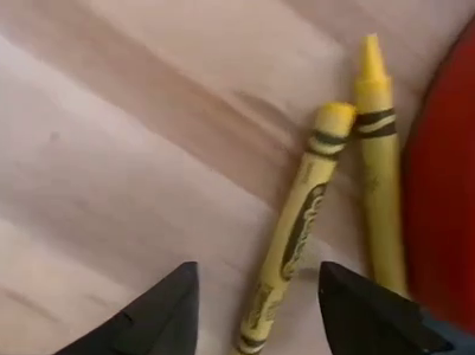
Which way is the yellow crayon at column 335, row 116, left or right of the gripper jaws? Right
